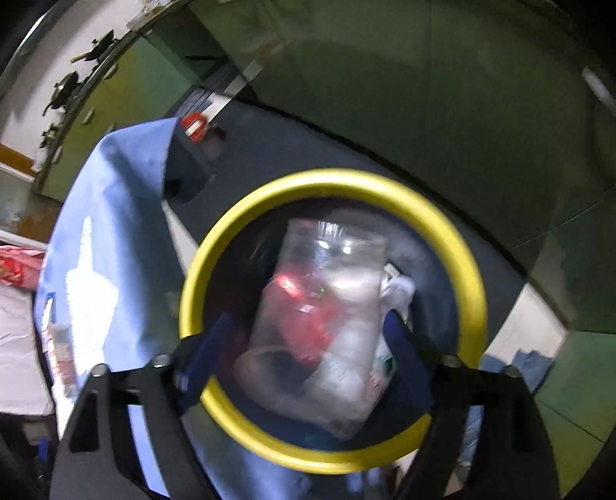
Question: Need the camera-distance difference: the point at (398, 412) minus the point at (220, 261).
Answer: Close to -5.2 centimetres.

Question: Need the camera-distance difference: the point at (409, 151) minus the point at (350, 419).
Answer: Close to 45.4 centimetres.

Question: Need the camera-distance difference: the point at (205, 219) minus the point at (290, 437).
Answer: Close to 88.3 centimetres.

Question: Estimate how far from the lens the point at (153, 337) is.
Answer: The depth is 15.6 centimetres.

